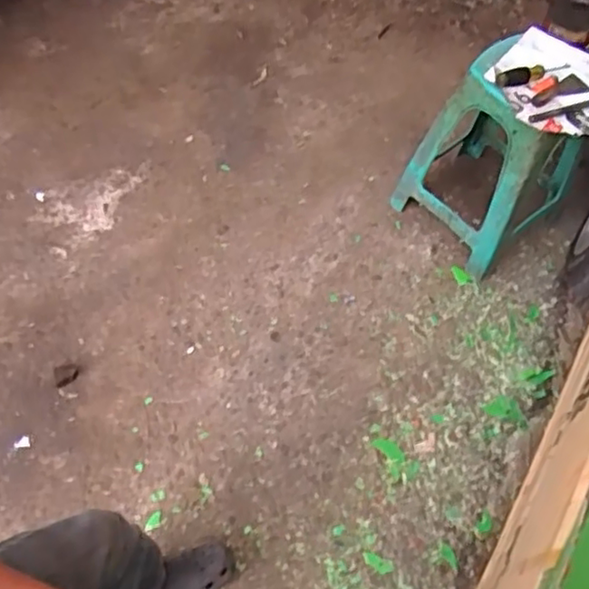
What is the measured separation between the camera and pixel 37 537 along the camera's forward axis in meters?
0.715

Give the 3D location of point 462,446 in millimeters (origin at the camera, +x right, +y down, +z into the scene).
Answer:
(360, 325, 1387)

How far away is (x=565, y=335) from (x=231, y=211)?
0.880m

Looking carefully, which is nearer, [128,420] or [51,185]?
[128,420]

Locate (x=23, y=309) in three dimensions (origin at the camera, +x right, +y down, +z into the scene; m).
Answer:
(-0.653, 0.036, 1.518)

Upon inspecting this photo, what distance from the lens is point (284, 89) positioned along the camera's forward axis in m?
1.937

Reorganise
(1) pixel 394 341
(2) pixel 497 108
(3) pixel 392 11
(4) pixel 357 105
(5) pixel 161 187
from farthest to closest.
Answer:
(3) pixel 392 11 → (4) pixel 357 105 → (5) pixel 161 187 → (1) pixel 394 341 → (2) pixel 497 108

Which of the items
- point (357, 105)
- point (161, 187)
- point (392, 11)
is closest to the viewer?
point (161, 187)

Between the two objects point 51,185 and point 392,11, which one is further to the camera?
point 392,11

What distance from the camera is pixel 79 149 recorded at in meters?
1.775

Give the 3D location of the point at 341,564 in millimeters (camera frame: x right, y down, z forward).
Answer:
(91, 527, 1259)

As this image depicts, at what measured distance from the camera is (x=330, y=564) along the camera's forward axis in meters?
1.258

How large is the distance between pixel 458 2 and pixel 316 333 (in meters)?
1.372

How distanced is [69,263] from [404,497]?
962 millimetres

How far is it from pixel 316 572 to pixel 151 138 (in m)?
1.172

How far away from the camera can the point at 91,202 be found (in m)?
1.642

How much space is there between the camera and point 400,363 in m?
1.474

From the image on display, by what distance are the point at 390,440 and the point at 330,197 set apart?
26.23 inches

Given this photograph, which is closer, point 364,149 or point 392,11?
point 364,149

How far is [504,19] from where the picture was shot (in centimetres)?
215.1

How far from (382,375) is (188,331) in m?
0.460

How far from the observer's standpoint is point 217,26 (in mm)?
1999

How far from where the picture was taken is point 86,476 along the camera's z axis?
1322 mm
